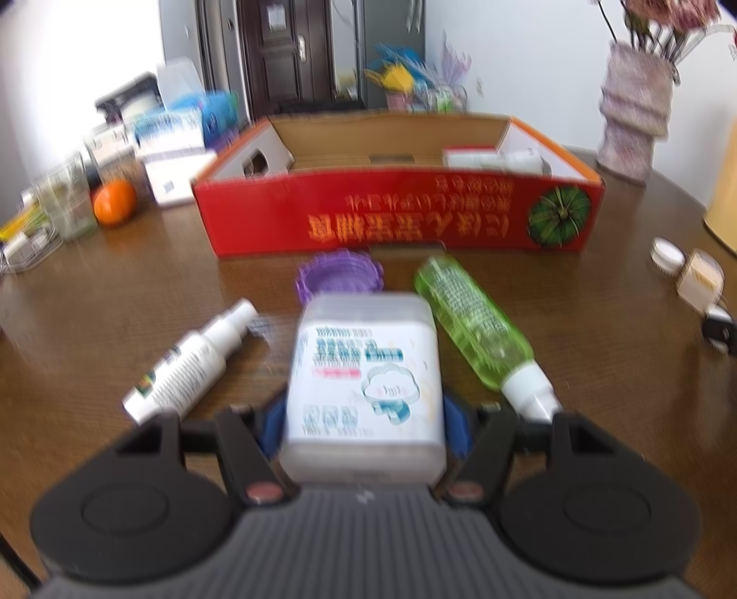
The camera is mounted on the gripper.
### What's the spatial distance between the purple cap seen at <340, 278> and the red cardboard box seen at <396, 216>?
~0.06 meters

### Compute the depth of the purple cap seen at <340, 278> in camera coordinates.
~0.23 meters

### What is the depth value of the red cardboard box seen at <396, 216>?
~0.25 meters

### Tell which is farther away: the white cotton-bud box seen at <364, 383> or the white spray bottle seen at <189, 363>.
The white spray bottle

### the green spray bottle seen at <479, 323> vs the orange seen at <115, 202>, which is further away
The orange

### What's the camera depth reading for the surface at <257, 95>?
~3.73 meters

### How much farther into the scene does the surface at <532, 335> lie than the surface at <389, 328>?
~0.06 meters

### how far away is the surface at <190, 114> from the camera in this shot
~0.30 meters

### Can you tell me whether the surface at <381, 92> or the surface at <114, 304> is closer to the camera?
The surface at <114, 304>

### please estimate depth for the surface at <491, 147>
~0.41 meters

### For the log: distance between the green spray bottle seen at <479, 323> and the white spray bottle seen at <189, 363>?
~0.15 meters

